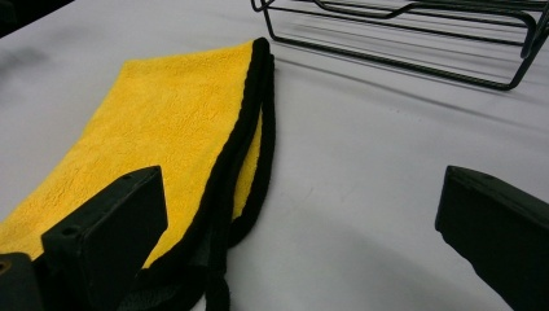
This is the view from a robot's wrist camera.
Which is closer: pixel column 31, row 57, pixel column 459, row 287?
pixel column 459, row 287
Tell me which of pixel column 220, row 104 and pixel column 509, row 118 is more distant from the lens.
pixel column 220, row 104
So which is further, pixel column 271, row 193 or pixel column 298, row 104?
pixel column 298, row 104
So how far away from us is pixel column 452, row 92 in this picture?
18.6 centimeters
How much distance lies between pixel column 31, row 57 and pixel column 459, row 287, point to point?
53.7 centimeters
